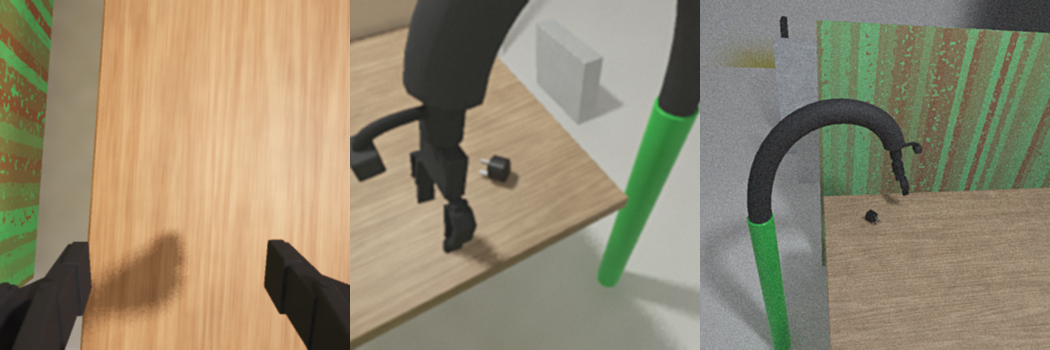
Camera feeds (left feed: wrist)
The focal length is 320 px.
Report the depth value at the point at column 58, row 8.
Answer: 109 centimeters
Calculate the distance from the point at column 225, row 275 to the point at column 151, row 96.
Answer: 14 centimeters
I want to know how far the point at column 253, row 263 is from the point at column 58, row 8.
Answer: 117 centimeters
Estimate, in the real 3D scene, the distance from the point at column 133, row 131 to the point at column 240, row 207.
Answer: 9 centimeters
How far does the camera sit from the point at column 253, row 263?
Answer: 23 centimeters
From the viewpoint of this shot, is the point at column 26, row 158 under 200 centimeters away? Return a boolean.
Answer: True
